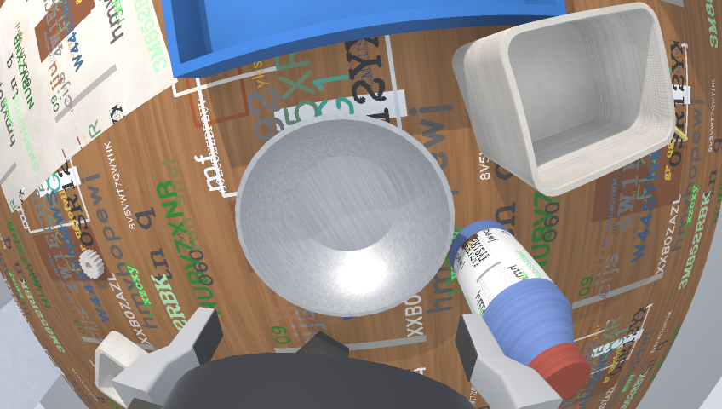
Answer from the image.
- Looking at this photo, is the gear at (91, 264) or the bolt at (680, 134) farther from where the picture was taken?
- The gear is more distant.
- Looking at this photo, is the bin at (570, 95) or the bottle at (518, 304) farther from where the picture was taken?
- The bin is more distant.
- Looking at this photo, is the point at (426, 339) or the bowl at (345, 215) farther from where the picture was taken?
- The point at (426, 339) is more distant.
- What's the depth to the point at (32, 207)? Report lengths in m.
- I'd estimate 0.222m.
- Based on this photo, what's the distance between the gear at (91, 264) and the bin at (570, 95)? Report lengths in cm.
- Somewhere around 41.9cm.
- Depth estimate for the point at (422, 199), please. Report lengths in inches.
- Looks like 7.8in.
